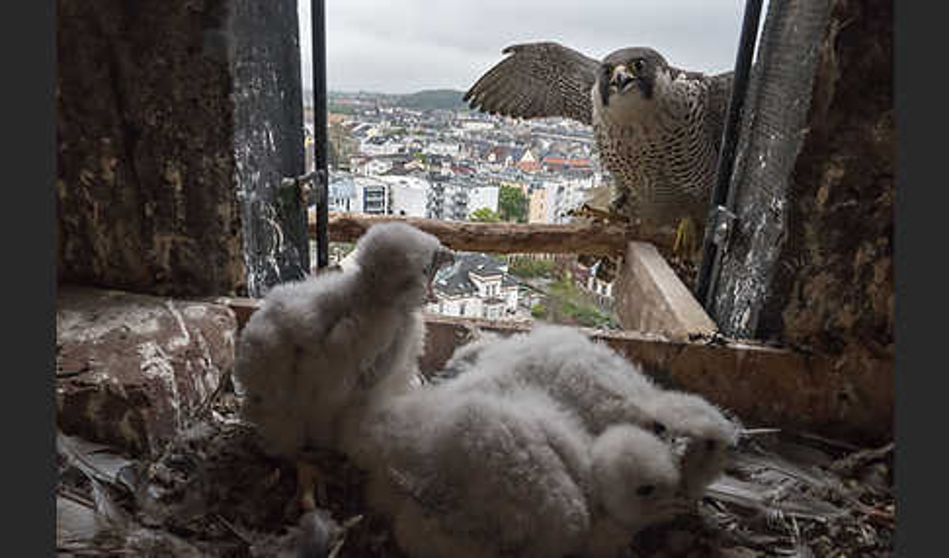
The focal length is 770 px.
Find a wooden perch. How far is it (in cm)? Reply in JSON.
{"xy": [506, 235], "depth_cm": 111.2}
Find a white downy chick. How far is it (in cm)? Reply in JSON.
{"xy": [604, 393], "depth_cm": 65.6}
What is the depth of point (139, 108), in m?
0.75
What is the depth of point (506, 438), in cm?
59.0
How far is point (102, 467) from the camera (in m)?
0.65
